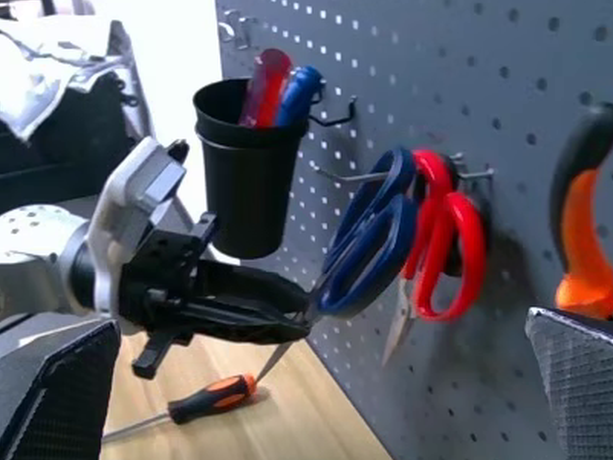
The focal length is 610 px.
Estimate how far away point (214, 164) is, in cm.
42.4
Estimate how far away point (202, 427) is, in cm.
54.6
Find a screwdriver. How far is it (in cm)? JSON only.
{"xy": [222, 396], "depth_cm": 56.0}
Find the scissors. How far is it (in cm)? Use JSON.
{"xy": [372, 243], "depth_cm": 29.8}
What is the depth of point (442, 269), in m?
0.324
